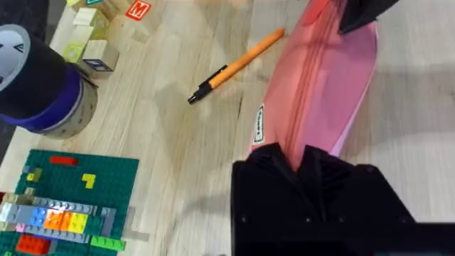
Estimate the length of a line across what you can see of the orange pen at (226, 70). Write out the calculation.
Physical size ≈ 14.3 cm
Opposite edges: (188, 100), (283, 28)
Apparent size = √((283 - 188)² + (100 - 28)²) = 119 px
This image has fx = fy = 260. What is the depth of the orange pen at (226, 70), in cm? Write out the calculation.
Distance = focal length × physical size / apparent size = 260 × 14.3 / 119 = 31.2 cm
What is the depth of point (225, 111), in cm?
30.0
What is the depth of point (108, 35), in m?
0.382
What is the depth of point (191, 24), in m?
0.353
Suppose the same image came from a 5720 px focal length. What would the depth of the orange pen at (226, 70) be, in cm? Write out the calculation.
Distance = focal length × physical size / apparent size = 5720 × 14.3 / 119 = 687.4 cm
